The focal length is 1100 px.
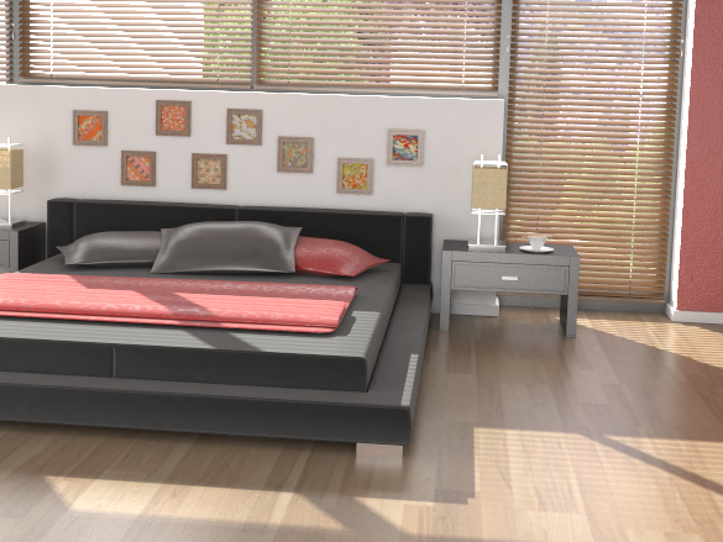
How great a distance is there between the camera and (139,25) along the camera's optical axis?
6337mm

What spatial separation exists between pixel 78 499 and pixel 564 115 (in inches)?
151

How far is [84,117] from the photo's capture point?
20.3 feet

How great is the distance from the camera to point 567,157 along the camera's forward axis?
6248 millimetres

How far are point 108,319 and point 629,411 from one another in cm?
209

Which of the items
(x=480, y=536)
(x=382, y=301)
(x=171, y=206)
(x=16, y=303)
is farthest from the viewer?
(x=171, y=206)

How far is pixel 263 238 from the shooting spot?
5456 millimetres

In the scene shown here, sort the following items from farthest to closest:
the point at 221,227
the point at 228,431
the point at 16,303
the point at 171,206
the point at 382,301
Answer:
the point at 171,206, the point at 221,227, the point at 382,301, the point at 16,303, the point at 228,431

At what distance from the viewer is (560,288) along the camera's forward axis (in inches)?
223

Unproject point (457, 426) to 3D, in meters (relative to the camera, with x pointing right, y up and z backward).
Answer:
(0.36, -0.58, -4.17)

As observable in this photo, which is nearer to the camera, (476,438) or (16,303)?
(476,438)

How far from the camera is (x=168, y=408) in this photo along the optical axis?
12.6 ft

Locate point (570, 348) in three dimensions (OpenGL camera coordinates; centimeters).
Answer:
(103, -38, -545)

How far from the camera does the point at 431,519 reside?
3.29 meters

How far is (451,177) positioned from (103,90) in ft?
6.66

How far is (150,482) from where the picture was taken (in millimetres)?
3506

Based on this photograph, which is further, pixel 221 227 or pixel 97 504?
pixel 221 227

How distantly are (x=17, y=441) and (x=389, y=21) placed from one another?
11.3ft

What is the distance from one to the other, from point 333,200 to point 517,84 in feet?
4.07

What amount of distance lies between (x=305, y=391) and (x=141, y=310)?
0.85m

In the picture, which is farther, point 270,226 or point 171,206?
point 171,206

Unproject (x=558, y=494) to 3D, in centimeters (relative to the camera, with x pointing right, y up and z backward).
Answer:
(62, -70, -352)

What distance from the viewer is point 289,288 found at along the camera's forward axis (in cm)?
492
